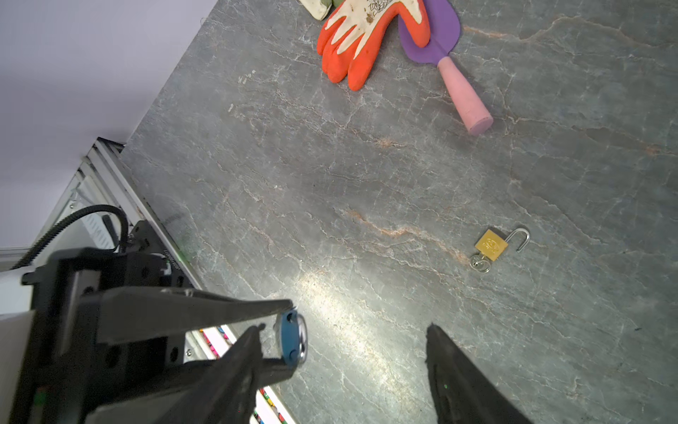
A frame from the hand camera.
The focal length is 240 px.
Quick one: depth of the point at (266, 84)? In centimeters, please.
It's roughly 39.0 cm from the lens.
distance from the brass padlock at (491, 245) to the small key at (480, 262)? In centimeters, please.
Best guess: 2.3 cm.
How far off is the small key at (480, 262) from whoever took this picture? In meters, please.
Depth: 0.275 m.
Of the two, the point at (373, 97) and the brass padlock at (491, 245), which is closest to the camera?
Going with the brass padlock at (491, 245).
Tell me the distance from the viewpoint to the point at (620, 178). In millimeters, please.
Close to 247 mm.
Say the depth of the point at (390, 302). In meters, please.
0.300 m, roughly.
